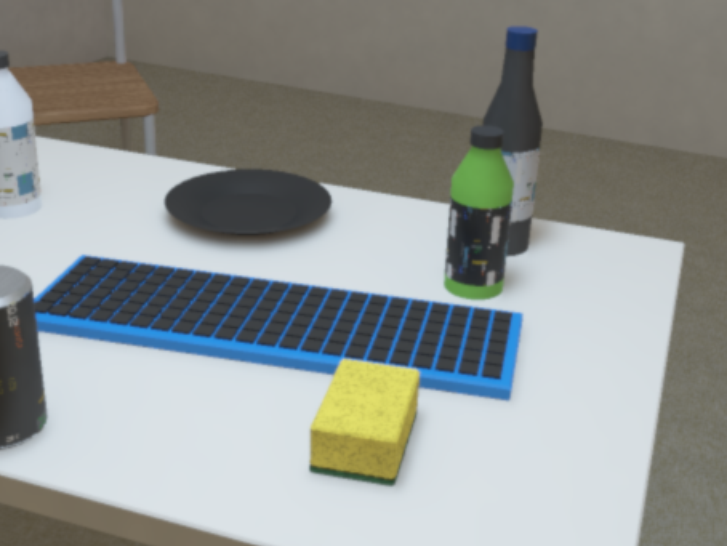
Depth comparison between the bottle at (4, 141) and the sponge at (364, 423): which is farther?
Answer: The bottle.
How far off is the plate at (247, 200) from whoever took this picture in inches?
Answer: 46.1 inches.
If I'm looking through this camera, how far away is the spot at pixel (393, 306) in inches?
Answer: 36.8 inches.
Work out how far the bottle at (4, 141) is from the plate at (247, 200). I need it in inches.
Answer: 10.5 inches.
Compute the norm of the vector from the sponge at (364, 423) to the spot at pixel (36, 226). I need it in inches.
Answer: 21.0 inches.
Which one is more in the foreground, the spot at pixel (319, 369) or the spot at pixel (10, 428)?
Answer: The spot at pixel (10, 428).
